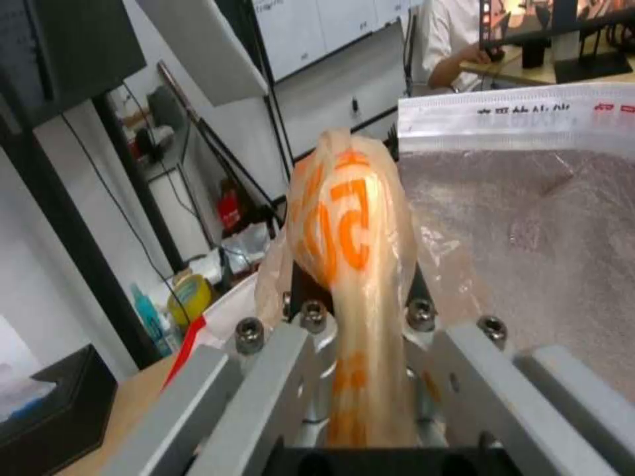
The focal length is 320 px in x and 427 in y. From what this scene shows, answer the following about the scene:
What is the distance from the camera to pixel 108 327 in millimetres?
866

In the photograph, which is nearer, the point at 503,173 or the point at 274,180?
the point at 503,173

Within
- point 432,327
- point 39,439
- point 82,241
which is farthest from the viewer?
point 82,241

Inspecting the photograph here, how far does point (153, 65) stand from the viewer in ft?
7.544

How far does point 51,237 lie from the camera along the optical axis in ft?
2.442

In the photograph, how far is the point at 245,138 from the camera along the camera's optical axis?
2727 millimetres

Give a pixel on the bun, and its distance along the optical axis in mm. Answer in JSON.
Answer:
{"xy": [347, 225], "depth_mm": 103}

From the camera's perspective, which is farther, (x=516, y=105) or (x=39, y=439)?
(x=39, y=439)

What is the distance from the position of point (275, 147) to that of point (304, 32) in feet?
2.427

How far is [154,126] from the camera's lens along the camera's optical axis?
2.015 metres

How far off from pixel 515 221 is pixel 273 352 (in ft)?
0.815

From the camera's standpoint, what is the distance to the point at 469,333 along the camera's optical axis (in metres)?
0.079

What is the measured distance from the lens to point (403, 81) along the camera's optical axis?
2972mm

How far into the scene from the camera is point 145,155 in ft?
5.776

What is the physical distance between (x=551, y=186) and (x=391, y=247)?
0.200m

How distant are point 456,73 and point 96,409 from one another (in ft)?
5.595

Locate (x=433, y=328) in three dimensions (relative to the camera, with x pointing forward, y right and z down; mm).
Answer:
(95, 33, 21)

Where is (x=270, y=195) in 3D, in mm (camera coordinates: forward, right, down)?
(2959, -462, -279)
